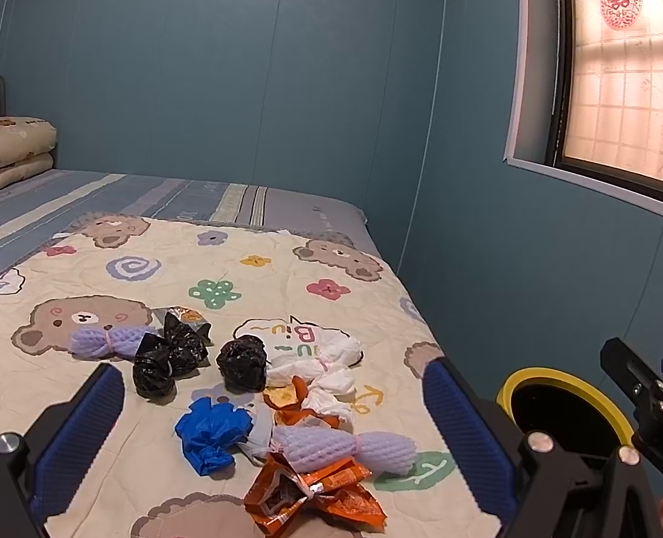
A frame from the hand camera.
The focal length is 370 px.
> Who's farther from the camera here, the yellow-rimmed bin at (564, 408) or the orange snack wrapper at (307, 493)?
Of the yellow-rimmed bin at (564, 408) and the orange snack wrapper at (307, 493), the camera is farther from the yellow-rimmed bin.
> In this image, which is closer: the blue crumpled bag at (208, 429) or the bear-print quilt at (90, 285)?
Depth-wise, of the blue crumpled bag at (208, 429) and the bear-print quilt at (90, 285), the nearer is the blue crumpled bag.
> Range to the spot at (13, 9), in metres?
Measured from the camera, the spot at (13, 9) is 1.24 meters away.
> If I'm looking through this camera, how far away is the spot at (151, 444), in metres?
The distance between the camera and the spot at (151, 444) comes out to 0.32 meters.
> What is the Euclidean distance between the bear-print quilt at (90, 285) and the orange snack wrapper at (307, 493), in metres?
The distance separating the bear-print quilt at (90, 285) and the orange snack wrapper at (307, 493) is roughly 0.55 meters.
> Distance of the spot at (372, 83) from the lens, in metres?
Looking through the camera, the spot at (372, 83) is about 1.71 meters away.
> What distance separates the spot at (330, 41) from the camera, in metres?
Judging by eye, the spot at (330, 41) is 1.61 meters from the camera.
